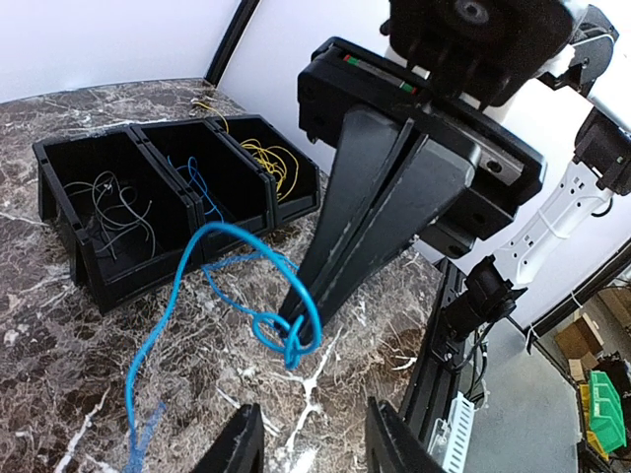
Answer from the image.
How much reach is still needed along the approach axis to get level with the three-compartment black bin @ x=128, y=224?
23 centimeters
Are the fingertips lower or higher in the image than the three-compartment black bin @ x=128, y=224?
Lower
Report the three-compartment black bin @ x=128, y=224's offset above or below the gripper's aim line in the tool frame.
Down: 3 centimeters
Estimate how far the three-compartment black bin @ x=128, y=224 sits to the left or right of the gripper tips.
Left: 19 centimeters
